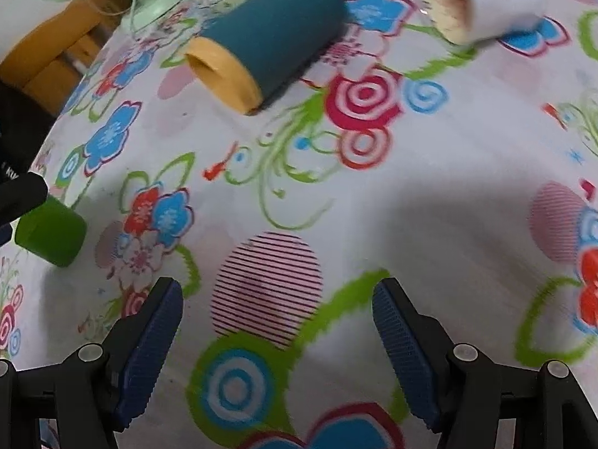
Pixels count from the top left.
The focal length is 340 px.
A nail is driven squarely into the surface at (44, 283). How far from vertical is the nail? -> About 0°.
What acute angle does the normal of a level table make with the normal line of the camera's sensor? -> About 35°.
